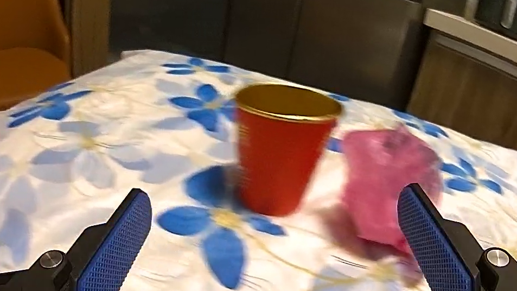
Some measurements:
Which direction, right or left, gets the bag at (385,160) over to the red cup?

left

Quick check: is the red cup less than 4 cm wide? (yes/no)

no

